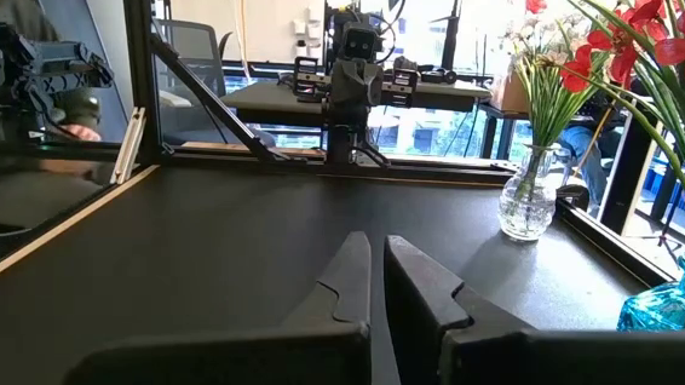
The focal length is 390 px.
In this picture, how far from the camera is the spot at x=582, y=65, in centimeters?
About 29.5cm from the camera.

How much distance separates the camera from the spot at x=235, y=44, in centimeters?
It's about 332.2cm away.

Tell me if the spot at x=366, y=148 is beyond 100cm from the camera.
No

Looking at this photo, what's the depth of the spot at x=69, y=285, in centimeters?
Depth: 39.1cm.

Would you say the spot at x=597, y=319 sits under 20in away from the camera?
Yes

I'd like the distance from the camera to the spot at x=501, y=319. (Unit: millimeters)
Roughly 63mm from the viewpoint.

